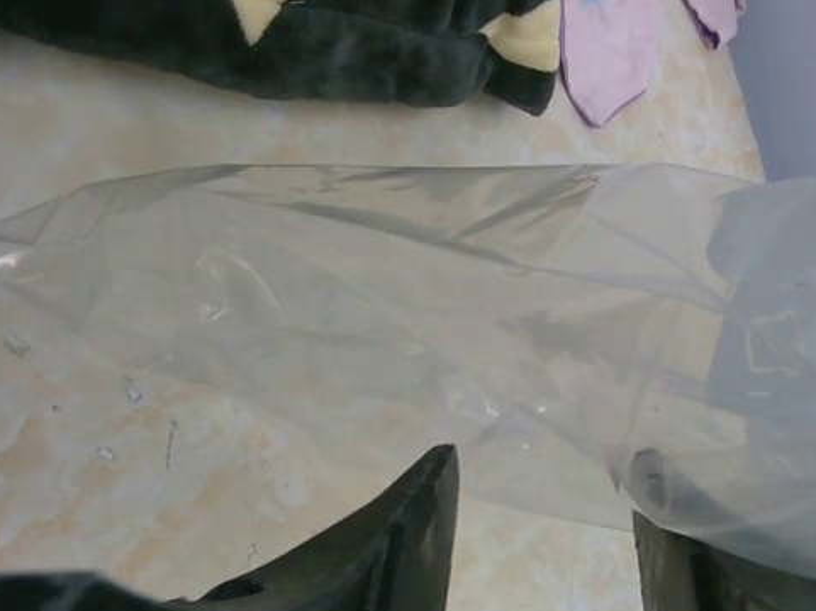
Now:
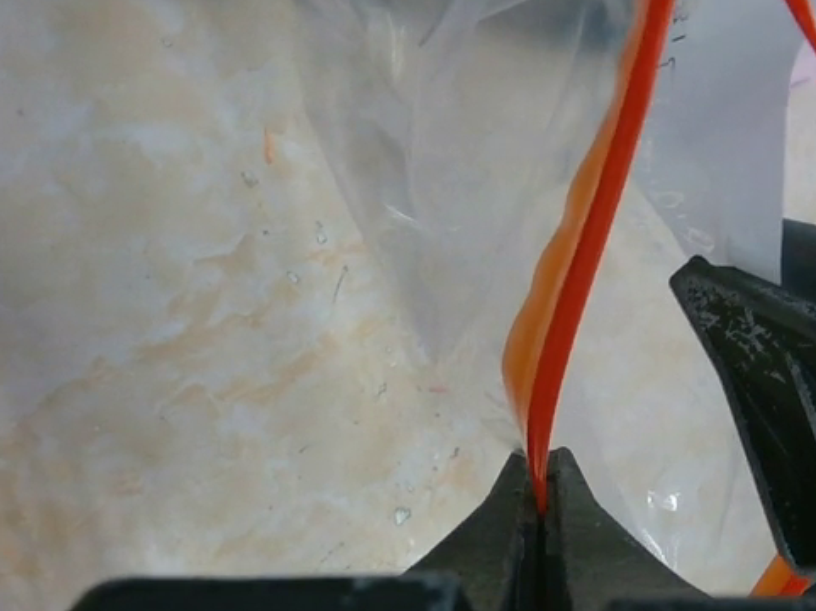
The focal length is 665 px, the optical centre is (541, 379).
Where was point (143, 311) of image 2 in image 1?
out of view
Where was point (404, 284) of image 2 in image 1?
[252, 421]
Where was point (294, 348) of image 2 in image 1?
[126, 540]
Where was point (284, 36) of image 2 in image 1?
[26, 155]
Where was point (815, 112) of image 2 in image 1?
[656, 124]
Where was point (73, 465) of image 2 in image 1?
out of view
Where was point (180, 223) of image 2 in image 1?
out of view
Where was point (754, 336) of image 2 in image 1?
moved
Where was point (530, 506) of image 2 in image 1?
on the gripper
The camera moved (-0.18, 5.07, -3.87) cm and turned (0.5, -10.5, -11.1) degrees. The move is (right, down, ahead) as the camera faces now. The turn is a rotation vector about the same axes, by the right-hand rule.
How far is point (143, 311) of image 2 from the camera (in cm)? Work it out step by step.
In image 1: out of view, so can't triangulate
Depth by eye ≈ 27.5 cm
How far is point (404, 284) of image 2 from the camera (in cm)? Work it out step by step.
In image 1: (252, 421)
Lens distortion: small
Without the rotation = (252, 421) rotated by (-0.5, 10.5, 11.1) degrees = (384, 382)
Shift in y = 382 − 284 = 98 px
Pixels from centre = 382 − 379 = 3 px
Depth = (focal length × move down − pixels from centre × move ahead) ÷ shift = (665 × 5.07 − 3 × (-3.87)) ÷ 98 = (3371.55 − (-11.61)) ÷ 98 = 3383.16 ÷ 98 = 34.5 cm
